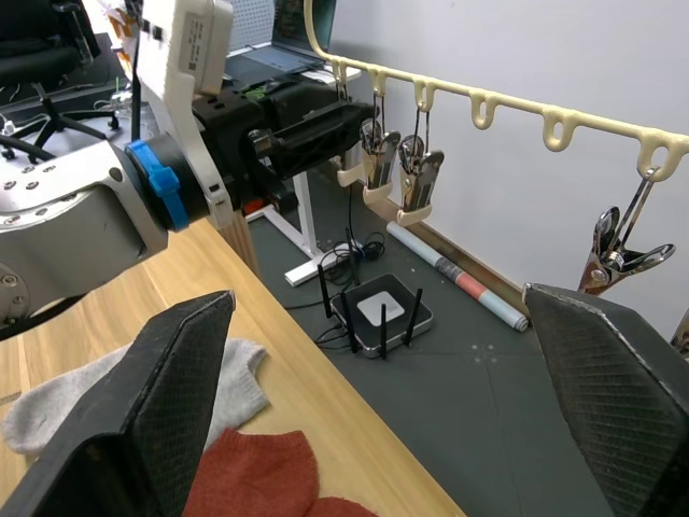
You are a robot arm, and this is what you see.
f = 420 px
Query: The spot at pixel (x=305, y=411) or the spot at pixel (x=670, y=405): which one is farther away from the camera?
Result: The spot at pixel (x=305, y=411)
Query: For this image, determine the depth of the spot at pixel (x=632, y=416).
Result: Approx. 6.7 cm
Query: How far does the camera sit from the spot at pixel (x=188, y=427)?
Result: Approx. 7.5 cm
